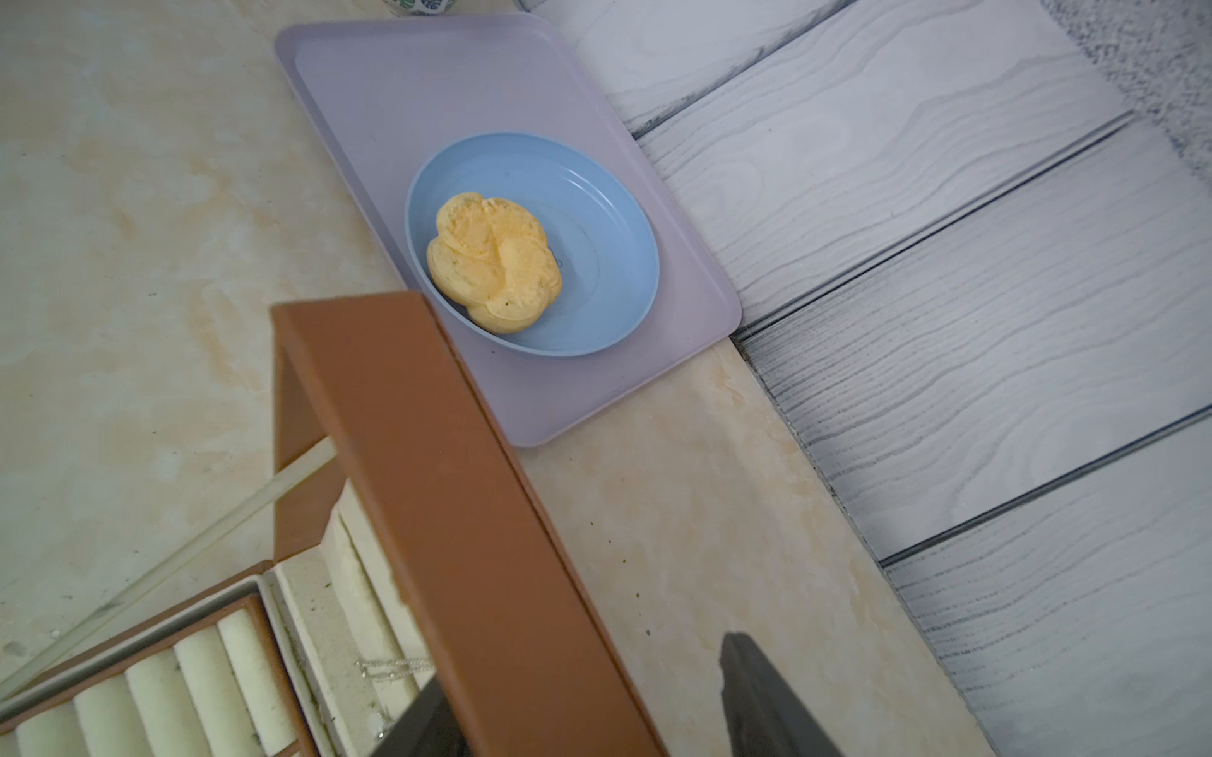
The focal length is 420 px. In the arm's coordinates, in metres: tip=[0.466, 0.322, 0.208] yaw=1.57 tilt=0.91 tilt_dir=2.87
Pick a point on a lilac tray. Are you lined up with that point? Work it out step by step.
Lilac tray: pixel (368, 79)
Going straight down, the gripper lands at: (499, 614)
Error right in the image ≈ -0.147 m
Error up in the image ≈ 0.380 m
Image right, in the arm's axes = (cos(yaw), sin(yaw)) = (cos(1.57), sin(1.57)) = (0.001, 1.000)
Image up, in the arm's axes = (-sin(yaw), cos(yaw)) = (-1.000, 0.001)
Move = error right · image right + error up · image up = -0.147 · (0.001, 1.000) + 0.380 · (-1.000, 0.001) = (-0.380, -0.147) m
Target = tip + move = (0.466, 0.322) + (-0.380, -0.147) = (0.086, 0.175) m
Length of the move = √((-0.380)² + (-0.147)²) = 0.407 m
Lined up (within 0.02 m)? 0.407 ≥ 0.02, so no
